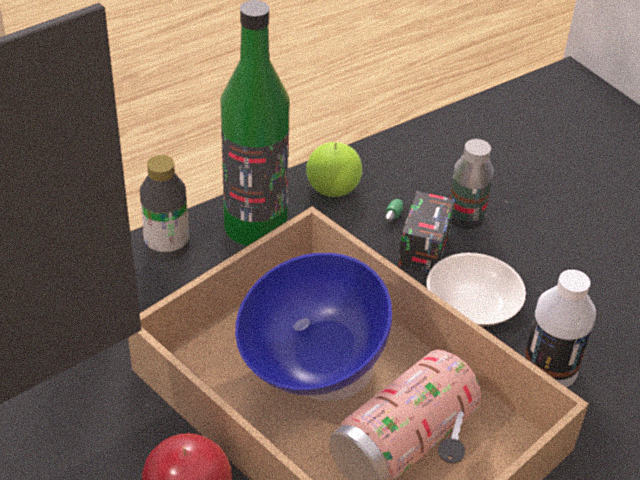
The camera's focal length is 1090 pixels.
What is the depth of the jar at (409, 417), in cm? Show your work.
True size ≈ 16.0 cm
Edges: (341, 471), (470, 370)
Size in the image = √((470 − 341)² + (471 − 370)²) = 164 px
Distance = focal length × true size ÷ size in the image = 1090 × 16.0 ÷ 164 = 106.3 cm
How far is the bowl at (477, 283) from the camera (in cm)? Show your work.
True size ≈ 10.4 cm
Edges: (443, 259), (516, 312)
Size in the image = √((516 − 443)² + (312 − 259)²) = 90 px
Distance = focal length × true size ÷ size in the image = 1090 × 10.4 ÷ 90 = 126.0 cm
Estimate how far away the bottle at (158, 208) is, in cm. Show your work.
True size ≈ 5.1 cm
Edges: (141, 210), (186, 205)
Size in the image = √((186 − 141)² + (210 − 205)²) = 45 px
Distance = focal length × true size ÷ size in the image = 1090 × 5.1 ÷ 45 = 123.5 cm
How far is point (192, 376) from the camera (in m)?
1.045
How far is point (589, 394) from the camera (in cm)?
114.3
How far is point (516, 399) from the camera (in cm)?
110.8
